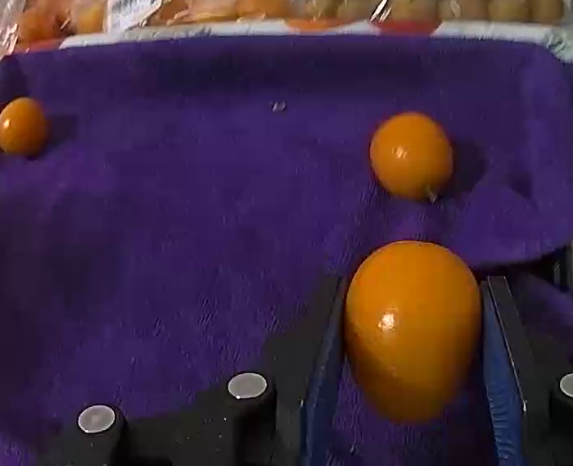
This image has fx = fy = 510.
What is the true 3D distance from pixel (476, 261) to pixel (487, 438)? Roughly is fine. Spell it out.
=> five centimetres
What is the true 3D distance from pixel (178, 400) to pixel (517, 35)? Roughly is fine. Spell it out.
=> twenty-one centimetres
What is the true 3D distance from pixel (21, 300) to pixel (214, 347)? Roughly is fine. Spell it out.
=> ten centimetres
I need to know which of pixel (517, 35) and pixel (487, 438) is farther from the camera.
=> pixel (517, 35)
is pixel (336, 258) nearer to camera compared to pixel (476, 261)
=> no
Is pixel (178, 400) nearer than 30 centimetres to the camera or not?
=> yes
